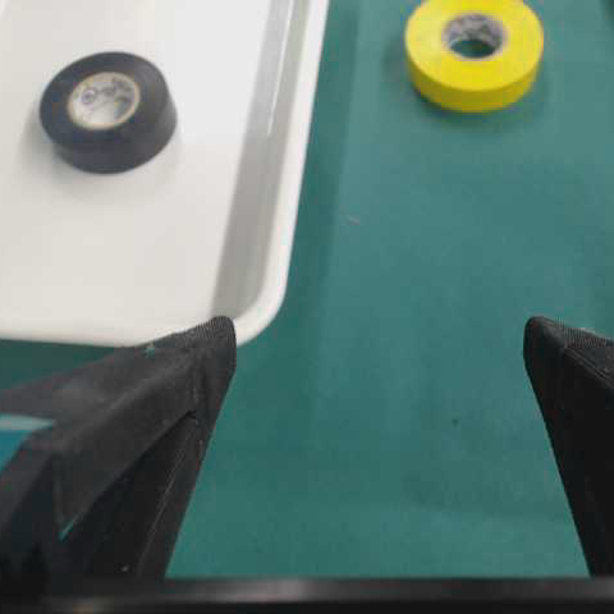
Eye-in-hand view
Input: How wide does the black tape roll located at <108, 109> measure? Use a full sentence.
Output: In reality, the black tape roll located at <108, 109> is 6.4 cm wide.
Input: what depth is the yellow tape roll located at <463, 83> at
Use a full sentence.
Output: The yellow tape roll located at <463, 83> is at a depth of 43.0 cm.
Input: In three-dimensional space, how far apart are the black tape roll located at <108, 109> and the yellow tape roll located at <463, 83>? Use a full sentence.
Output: A straight line from the black tape roll located at <108, 109> to the yellow tape roll located at <463, 83> would be 19.0 cm long.
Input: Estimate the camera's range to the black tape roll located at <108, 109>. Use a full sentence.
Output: The estimated depth of the black tape roll located at <108, 109> from the camera is 43.6 cm.
